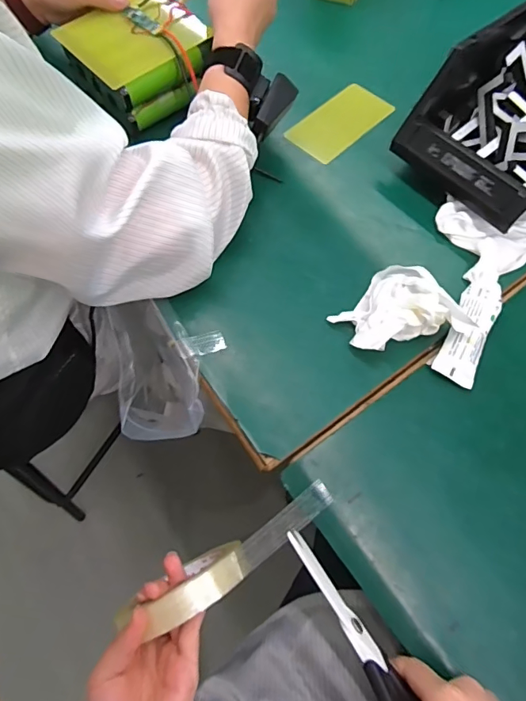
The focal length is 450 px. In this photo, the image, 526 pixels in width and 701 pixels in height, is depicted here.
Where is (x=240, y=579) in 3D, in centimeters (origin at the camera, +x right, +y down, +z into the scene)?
(-1.8, 17.8, 36.8)

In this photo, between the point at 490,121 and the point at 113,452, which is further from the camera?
the point at 113,452

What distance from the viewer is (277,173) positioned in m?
0.509

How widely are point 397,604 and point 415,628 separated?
19 millimetres

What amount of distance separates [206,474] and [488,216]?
865 mm

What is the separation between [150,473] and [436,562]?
831 millimetres

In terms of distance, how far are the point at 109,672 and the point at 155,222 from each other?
1.078 ft

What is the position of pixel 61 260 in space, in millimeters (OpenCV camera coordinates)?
(-151, -68, 331)

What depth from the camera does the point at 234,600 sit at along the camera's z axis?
2.589 ft

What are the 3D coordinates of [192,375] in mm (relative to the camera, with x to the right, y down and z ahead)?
(-64, 21, 410)

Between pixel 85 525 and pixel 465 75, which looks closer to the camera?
pixel 465 75

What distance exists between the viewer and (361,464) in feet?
1.276

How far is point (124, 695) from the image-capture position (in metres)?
0.322

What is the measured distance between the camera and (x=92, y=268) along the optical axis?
1.149ft

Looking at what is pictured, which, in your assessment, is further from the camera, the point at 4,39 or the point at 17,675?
the point at 17,675

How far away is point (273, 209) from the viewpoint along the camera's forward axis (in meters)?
0.490

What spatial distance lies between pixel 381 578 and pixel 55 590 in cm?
89.2

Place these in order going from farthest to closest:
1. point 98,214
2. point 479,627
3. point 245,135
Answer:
point 245,135
point 479,627
point 98,214

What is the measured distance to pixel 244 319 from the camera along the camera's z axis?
1.455 ft

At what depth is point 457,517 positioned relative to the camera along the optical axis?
38.0cm

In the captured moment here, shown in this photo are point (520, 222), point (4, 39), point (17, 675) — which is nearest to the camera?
point (4, 39)

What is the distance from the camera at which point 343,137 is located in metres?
0.533

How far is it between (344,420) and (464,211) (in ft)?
0.854
